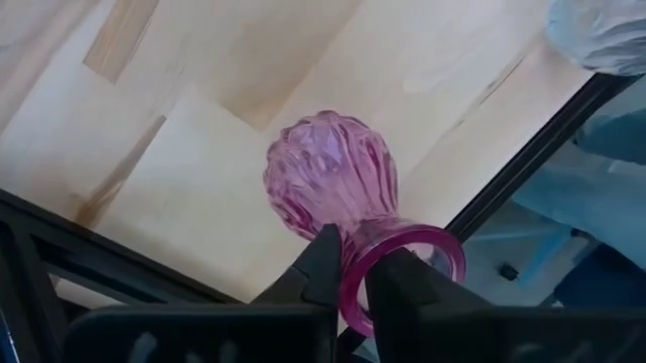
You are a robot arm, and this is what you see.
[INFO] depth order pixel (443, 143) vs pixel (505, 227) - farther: Pixel (505, 227)
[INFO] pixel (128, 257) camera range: 194 mm
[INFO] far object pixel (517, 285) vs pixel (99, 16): Pixel (517, 285)
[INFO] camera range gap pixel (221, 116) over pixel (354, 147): 48 mm
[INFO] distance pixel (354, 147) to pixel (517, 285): 1701 mm
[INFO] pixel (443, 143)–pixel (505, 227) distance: 1264 mm
